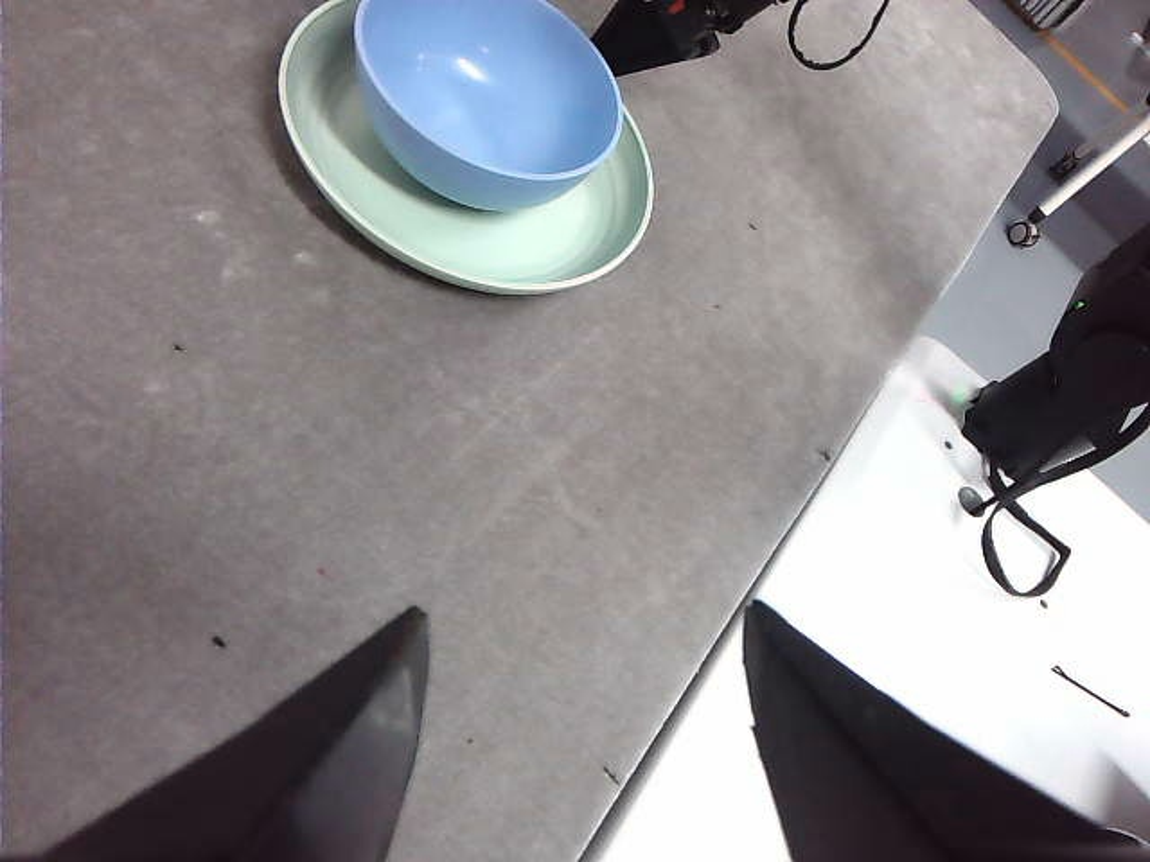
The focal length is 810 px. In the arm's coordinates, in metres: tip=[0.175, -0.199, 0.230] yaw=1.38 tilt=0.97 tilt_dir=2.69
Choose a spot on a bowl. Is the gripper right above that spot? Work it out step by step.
Bowl: pixel (486, 90)
Going straight down, the gripper lands at: (383, 818)
Offset right in the image ≈ 0.005 m
Offset up in the image ≈ 0.372 m
Image right, in the arm's axes = (cos(yaw), sin(yaw)) = (cos(1.38), sin(1.38)) = (0.190, 0.982)
Image up, in the arm's axes = (-sin(yaw), cos(yaw)) = (-0.982, 0.190)
Move = offset right × image right + offset up × image up = 0.005 × (0.190, 0.982) + 0.372 × (-0.982, 0.190) = (-0.364, 0.076) m
Goal = tip + move = (0.175, -0.199) + (-0.364, 0.076) = (-0.189, -0.123) m
Distance to move = √((-0.364)² + 0.076²) = 0.372 m
Lined up (within 0.02 m)? 0.372 ≥ 0.02, so no
